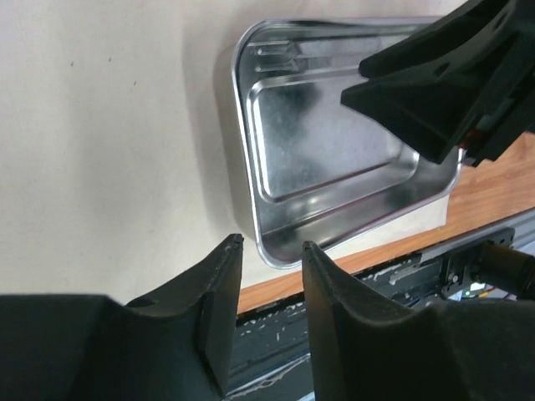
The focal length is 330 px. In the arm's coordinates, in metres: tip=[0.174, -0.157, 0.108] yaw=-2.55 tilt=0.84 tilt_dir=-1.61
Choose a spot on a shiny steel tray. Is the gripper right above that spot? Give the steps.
Shiny steel tray: at (331, 175)
Going straight down, the gripper lands at: (197, 202)
Offset right in the image: about 0.125 m
Offset up in the image: about 0.011 m
Image right, in the arm's axes = (cos(yaw), sin(yaw)) = (cos(-2.55), sin(-2.55)) = (-0.830, -0.558)
Image up, in the arm's axes = (-sin(yaw), cos(yaw)) = (0.558, -0.830)
Move = offset right * image right + offset up * image up = 0.125 * (-0.830, -0.558) + 0.011 * (0.558, -0.830) = (-0.098, -0.079) m
Target = tip + move = (0.174, -0.157) + (-0.098, -0.079) = (0.076, -0.236) m
Distance to move = sqrt((-0.098)^2 + (-0.079)^2) = 0.126 m
Lined up (within 0.02 m)? 0.126 >= 0.02, so no
